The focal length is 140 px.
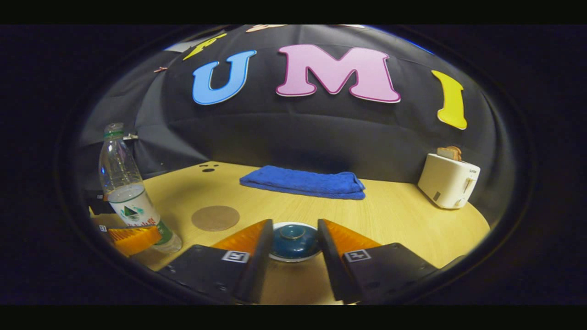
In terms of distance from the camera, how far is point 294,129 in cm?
42.6

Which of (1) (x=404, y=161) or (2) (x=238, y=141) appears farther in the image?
(2) (x=238, y=141)

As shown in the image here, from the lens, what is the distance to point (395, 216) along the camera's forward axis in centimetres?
23.2

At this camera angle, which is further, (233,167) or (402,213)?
(233,167)

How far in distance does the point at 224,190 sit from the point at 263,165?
0.761ft

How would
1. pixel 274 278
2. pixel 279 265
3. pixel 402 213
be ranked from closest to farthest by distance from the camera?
pixel 274 278 < pixel 279 265 < pixel 402 213

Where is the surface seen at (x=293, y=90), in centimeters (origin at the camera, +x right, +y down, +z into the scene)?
(0.0, -30.1, 34.6)

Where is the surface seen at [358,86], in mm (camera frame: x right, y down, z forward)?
(193, -304, 285)

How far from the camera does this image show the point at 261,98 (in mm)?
384

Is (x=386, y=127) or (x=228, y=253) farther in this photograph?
(x=386, y=127)

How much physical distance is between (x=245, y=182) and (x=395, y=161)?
500 millimetres

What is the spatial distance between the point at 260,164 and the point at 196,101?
48.9cm

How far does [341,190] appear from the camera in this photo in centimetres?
34.1

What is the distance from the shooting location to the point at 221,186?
0.368 metres

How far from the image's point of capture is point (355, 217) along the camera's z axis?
251 millimetres

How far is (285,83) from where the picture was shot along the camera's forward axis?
1.102 ft

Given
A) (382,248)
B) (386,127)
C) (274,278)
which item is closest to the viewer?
(382,248)

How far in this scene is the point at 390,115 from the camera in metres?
0.302

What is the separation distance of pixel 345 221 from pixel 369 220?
0.176 ft

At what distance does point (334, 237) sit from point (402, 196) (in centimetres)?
36.7

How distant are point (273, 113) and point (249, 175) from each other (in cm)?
24.2

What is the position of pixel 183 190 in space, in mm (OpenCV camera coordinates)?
(-331, 51, 308)

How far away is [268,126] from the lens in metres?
0.442
